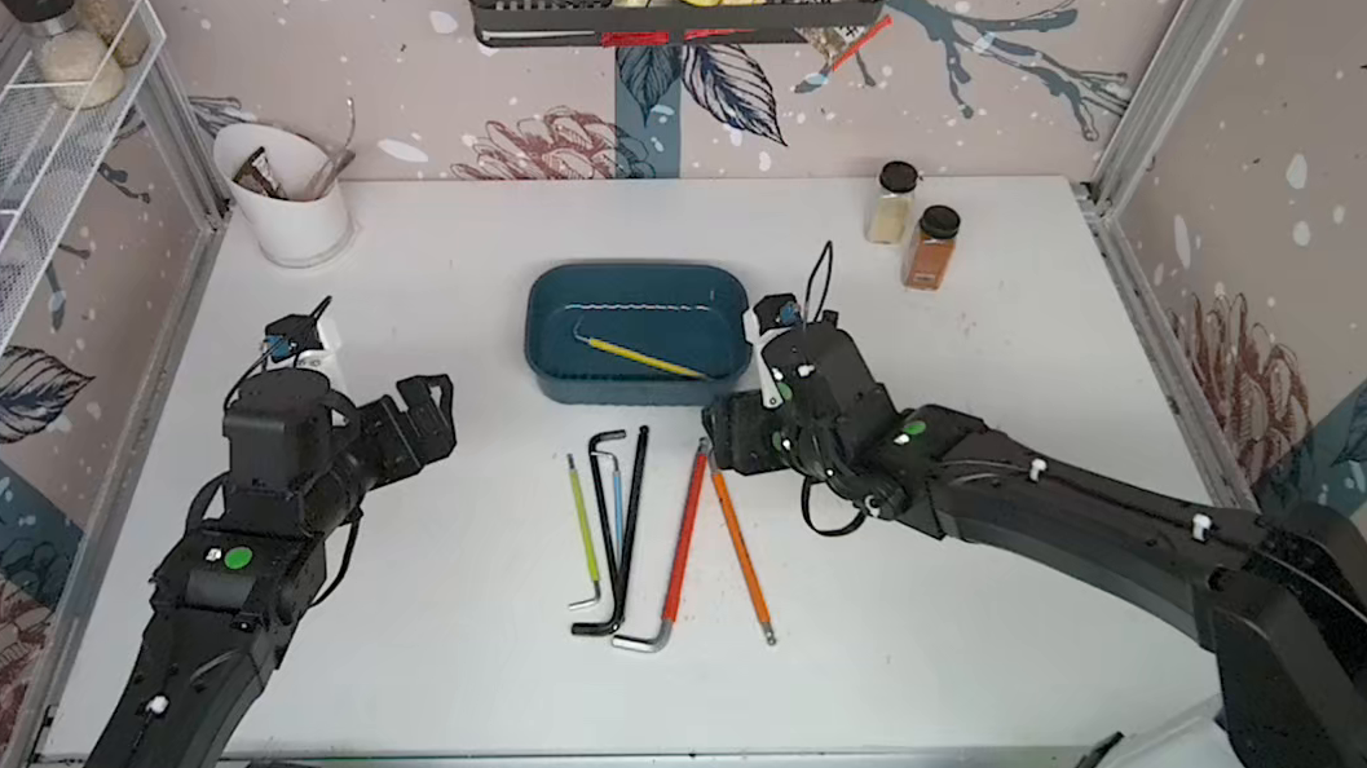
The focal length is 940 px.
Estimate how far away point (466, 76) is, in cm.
116.3
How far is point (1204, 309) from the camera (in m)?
1.089
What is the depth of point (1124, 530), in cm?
51.2
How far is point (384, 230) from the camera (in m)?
1.207
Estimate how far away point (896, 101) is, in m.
1.203
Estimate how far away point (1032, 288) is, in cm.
113.7
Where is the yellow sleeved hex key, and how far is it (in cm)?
(574, 321), 109.2 cm
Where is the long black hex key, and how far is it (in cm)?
(643, 435), 100.5 cm
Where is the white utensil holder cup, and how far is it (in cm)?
(298, 215), 112.2 cm
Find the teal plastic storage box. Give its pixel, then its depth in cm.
(671, 334), 109.1 cm
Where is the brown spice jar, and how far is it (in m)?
(927, 268), 1.101 m
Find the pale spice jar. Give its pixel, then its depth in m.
(890, 221), 1.159 m
